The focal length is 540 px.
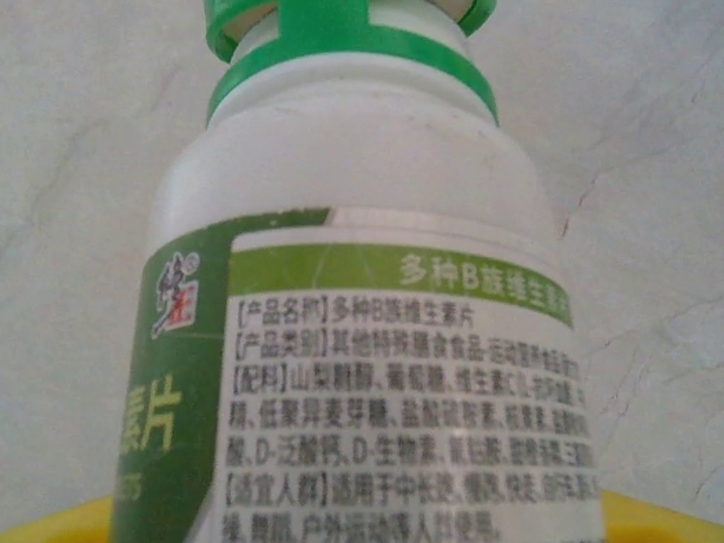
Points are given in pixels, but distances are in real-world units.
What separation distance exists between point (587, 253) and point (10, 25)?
345 mm

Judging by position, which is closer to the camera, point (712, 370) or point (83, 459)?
point (83, 459)

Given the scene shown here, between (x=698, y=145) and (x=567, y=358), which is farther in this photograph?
(x=698, y=145)

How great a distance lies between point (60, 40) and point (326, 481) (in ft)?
1.167

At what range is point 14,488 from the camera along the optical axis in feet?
0.574

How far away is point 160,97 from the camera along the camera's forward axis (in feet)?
0.951

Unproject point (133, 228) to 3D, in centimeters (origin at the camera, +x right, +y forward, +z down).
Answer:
(-10.1, 23.9, -1.9)

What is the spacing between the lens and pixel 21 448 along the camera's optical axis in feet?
0.598

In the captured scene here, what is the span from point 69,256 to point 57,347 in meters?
0.044

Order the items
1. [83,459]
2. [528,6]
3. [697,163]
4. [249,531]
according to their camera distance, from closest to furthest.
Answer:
1. [249,531]
2. [83,459]
3. [697,163]
4. [528,6]

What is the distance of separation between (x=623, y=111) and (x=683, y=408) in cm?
17.6

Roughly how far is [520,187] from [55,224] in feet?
0.778

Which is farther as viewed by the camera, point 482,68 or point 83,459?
point 482,68

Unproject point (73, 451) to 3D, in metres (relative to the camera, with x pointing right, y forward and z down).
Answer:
(-0.100, 0.183, 0.062)

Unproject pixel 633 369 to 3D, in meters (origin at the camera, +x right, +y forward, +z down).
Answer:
(0.108, 0.214, 0.039)

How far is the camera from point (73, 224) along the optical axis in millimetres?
238

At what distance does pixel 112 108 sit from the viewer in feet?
0.927

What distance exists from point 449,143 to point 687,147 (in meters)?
0.298

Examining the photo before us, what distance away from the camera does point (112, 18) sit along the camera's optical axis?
328 mm

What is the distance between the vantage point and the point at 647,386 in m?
0.211

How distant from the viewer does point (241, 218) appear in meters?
0.047

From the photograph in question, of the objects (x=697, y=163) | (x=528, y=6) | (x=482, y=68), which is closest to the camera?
(x=697, y=163)

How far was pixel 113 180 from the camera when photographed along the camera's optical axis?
0.255 metres
